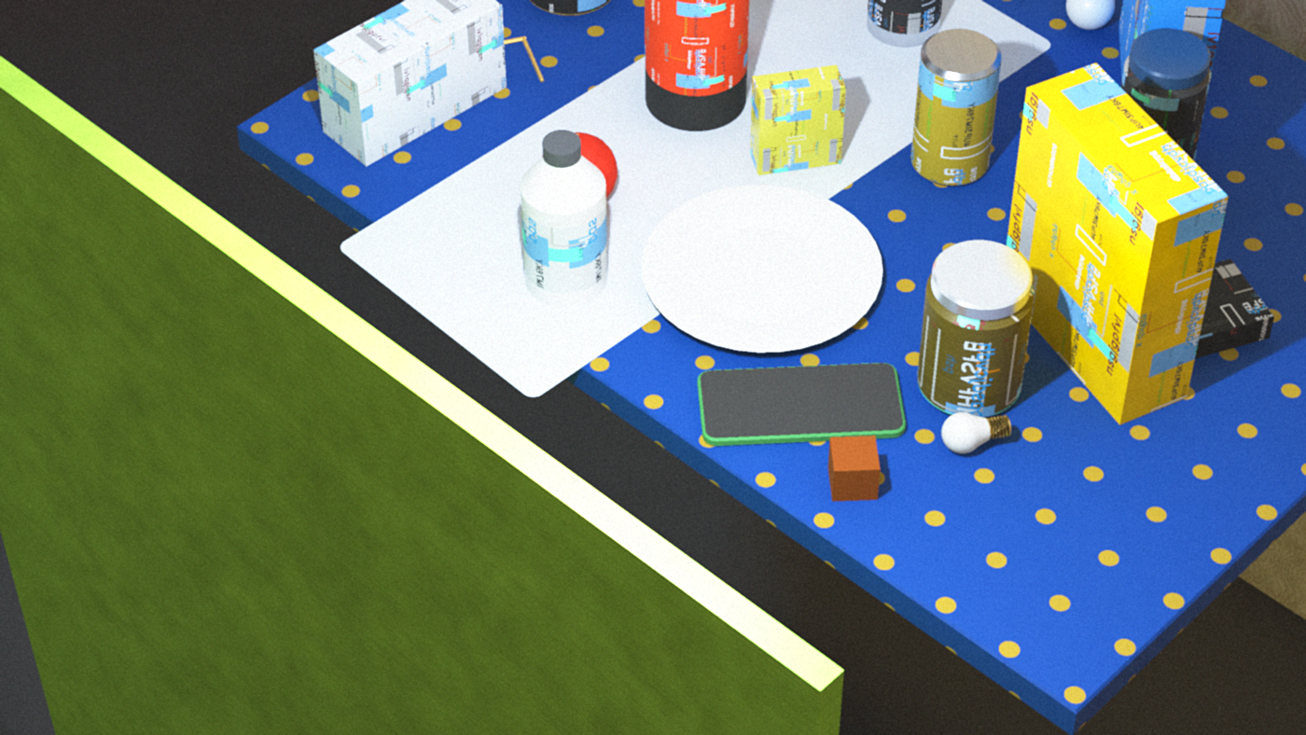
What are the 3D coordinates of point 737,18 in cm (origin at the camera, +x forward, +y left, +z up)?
(223.6, -7.0, 29.0)

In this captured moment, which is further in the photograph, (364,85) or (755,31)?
(755,31)

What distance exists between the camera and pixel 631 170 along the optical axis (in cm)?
227.2

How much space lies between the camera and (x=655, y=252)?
2.183 m

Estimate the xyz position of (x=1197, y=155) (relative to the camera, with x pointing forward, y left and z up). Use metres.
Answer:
(2.285, -0.462, 0.180)

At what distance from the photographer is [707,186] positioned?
2.258 metres

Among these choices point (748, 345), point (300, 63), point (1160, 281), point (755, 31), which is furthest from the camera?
point (300, 63)

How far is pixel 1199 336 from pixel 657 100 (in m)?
0.529

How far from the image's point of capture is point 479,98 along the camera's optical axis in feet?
7.641

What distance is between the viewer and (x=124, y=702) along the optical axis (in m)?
2.384

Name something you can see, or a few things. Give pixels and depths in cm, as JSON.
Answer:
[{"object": "can", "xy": [955, 106], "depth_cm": 219.0}, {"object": "jar", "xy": [975, 328], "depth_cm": 199.7}]

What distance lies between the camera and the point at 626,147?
2.292 metres

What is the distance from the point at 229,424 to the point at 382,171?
44.9 centimetres

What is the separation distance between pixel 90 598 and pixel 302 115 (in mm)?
452

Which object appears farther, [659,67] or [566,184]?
[659,67]

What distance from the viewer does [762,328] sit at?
212.9 cm

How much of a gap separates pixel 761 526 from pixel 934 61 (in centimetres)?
86.0

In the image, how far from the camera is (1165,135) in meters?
1.980
